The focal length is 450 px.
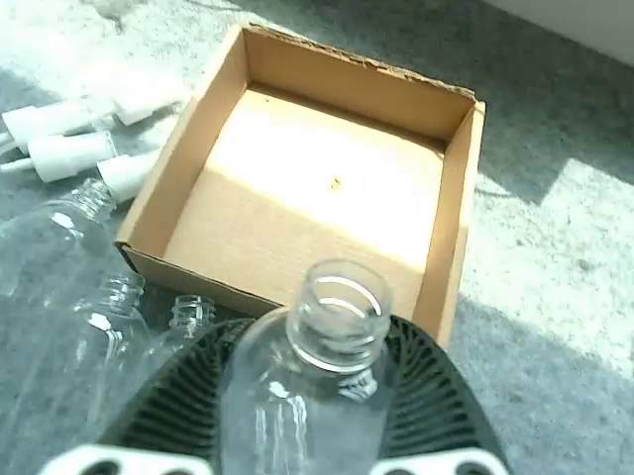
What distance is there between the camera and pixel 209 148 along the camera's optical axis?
0.870 ft

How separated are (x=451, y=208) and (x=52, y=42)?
276mm

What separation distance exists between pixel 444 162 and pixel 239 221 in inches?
5.29

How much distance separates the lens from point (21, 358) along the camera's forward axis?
21.0 cm

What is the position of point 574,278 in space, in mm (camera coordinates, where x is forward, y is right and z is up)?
(265, 145, -24)

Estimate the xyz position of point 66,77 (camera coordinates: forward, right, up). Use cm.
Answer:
(28.2, -16.5, 10.1)

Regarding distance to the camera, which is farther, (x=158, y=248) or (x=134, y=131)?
(x=134, y=131)

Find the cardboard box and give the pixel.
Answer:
(298, 223)

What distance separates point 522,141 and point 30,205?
305 mm

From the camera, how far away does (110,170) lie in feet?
0.774

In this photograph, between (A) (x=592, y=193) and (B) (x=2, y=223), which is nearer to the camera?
(B) (x=2, y=223)

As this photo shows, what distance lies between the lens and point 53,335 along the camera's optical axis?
8.51 inches

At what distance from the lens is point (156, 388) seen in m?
0.086

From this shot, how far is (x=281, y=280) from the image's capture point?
0.788ft

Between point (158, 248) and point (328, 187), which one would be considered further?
point (328, 187)

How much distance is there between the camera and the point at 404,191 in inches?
10.83

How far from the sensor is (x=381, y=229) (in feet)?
0.860

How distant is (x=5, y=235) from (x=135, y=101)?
10.0 cm
